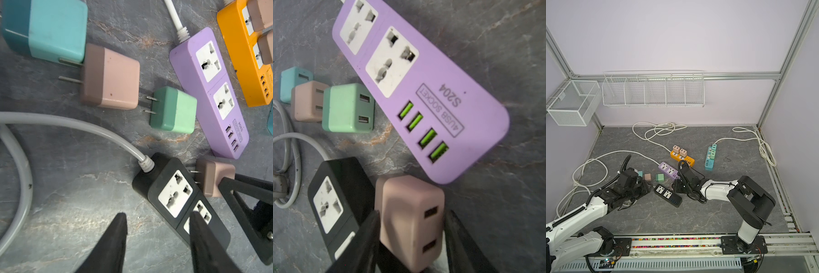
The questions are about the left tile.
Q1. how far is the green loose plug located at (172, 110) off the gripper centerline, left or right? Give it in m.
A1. 0.020 meters to the right

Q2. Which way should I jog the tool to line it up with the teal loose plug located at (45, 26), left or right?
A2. left

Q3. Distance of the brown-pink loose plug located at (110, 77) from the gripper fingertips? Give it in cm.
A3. around 10.2 centimeters

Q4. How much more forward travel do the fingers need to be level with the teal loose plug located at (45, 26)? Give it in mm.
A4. around 55 millimeters

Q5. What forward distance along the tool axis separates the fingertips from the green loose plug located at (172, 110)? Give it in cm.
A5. around 8.7 centimeters

